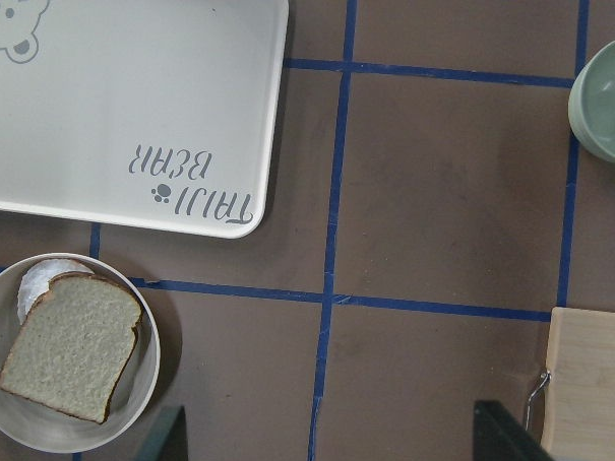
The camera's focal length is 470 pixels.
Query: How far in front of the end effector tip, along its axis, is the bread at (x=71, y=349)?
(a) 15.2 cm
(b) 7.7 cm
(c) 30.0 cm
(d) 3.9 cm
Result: c
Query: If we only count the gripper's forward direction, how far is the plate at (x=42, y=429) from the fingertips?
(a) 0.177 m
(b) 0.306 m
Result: b
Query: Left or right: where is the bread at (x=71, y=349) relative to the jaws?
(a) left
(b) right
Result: a
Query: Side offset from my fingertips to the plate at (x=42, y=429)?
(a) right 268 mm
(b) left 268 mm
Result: b
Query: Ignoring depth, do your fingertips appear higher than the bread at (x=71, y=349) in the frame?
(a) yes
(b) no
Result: b
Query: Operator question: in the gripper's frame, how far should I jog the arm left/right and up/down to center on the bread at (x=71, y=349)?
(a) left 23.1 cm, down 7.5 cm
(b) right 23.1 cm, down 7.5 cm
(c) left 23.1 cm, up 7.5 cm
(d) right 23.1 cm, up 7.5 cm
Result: a
